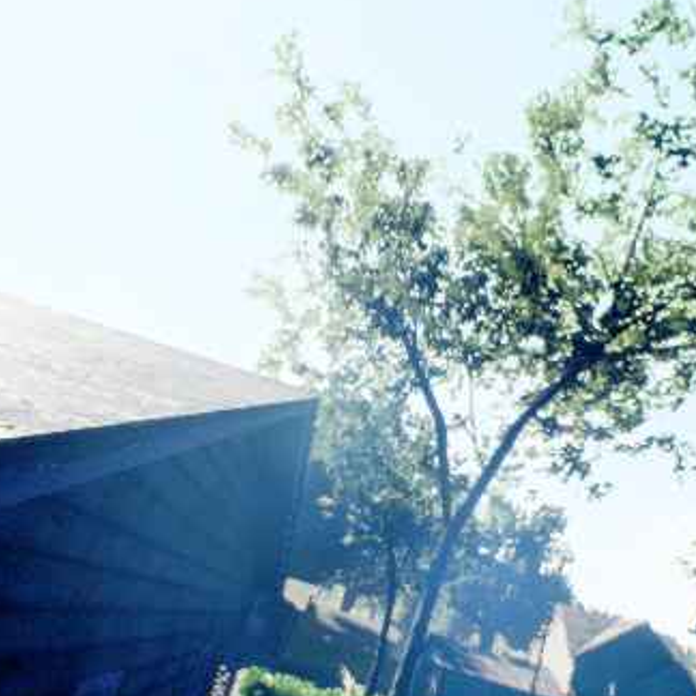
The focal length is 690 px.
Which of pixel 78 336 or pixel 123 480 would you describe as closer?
pixel 123 480

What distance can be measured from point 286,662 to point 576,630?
80.6 feet

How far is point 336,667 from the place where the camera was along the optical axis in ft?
202

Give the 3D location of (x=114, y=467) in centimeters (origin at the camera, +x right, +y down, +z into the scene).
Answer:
(-74, 40, 226)

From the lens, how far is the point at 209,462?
6.13 m

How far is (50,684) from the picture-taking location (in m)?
3.69

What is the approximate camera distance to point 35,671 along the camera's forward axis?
11.3ft

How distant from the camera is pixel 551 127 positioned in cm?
1953

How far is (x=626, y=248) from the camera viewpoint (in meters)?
21.7

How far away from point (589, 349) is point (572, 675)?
127 ft

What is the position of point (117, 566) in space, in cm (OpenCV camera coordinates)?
(-145, 140, 431)

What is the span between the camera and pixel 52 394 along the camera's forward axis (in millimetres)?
2126

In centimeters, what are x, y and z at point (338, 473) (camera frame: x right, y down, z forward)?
(-30, 463, 2454)

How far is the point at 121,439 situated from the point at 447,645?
5607 centimetres

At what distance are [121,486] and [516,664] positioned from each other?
184 ft

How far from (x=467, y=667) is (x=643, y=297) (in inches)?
1467

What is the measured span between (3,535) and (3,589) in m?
0.29

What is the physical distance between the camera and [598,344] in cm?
2130

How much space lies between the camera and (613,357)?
21957mm

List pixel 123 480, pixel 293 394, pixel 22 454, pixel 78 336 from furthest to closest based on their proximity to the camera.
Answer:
pixel 293 394 → pixel 78 336 → pixel 123 480 → pixel 22 454

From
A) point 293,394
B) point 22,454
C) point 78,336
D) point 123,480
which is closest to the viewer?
point 22,454

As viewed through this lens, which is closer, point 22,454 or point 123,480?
point 22,454
